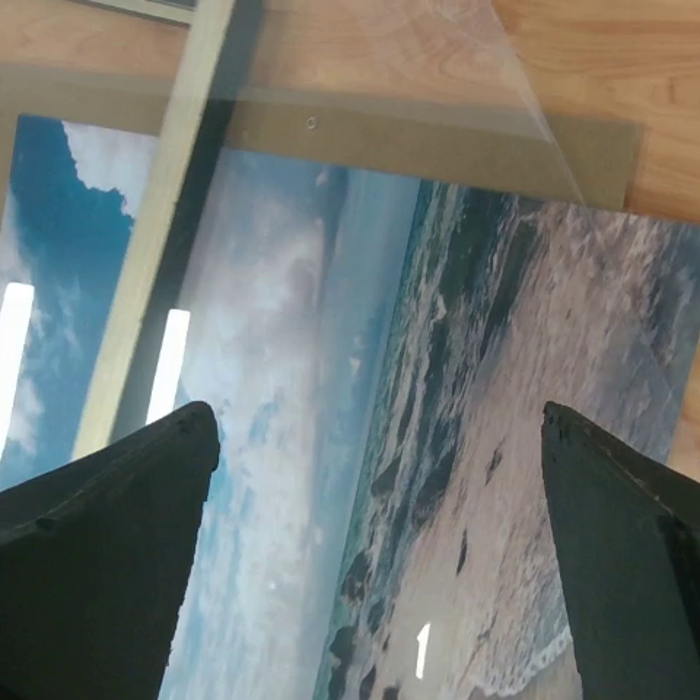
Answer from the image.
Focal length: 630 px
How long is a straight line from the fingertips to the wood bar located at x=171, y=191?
I'd put it at 6.6 inches.
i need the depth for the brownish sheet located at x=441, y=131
9.5 inches from the camera.
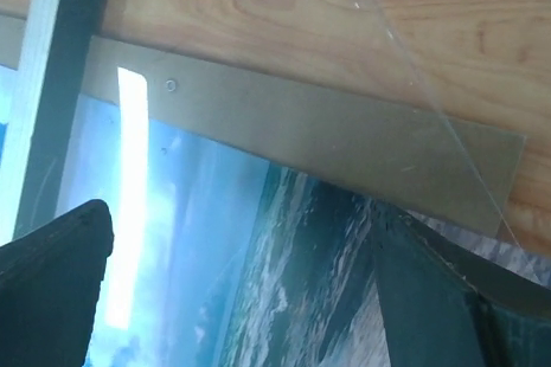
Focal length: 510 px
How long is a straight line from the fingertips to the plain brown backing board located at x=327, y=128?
I'd put it at 1.8 inches.
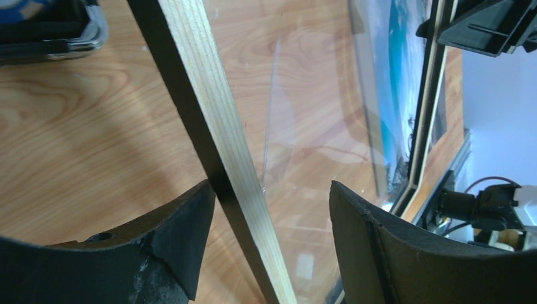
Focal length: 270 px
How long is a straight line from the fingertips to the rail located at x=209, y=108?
I'd put it at 2.5 inches.
